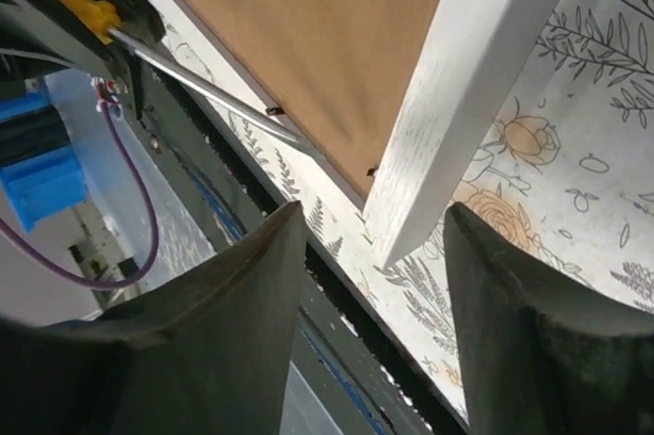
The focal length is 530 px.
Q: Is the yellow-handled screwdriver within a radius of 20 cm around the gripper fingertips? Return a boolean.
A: true
